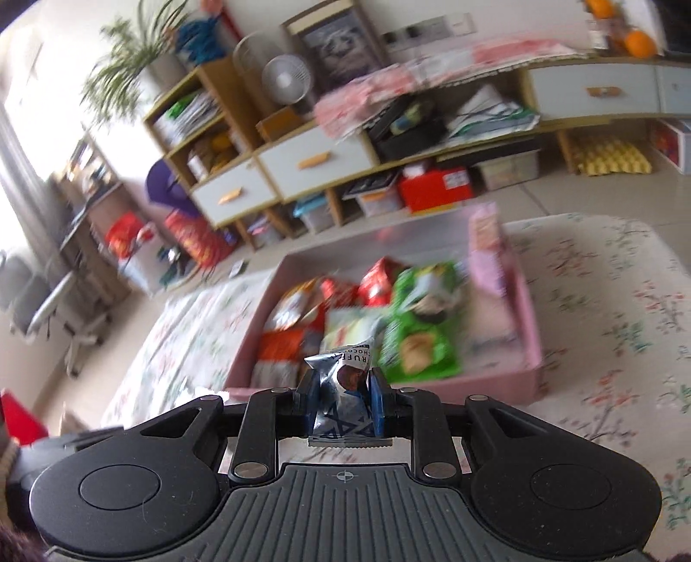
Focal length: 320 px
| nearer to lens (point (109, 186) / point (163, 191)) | Point (163, 191) |
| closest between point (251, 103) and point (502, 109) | Point (502, 109) |
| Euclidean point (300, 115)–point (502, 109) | 67.0 cm |
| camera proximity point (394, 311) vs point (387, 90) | Point (394, 311) |
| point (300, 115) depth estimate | 99.2 cm |
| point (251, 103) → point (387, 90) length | 53.7 cm |
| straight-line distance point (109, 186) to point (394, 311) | 212.9 cm |
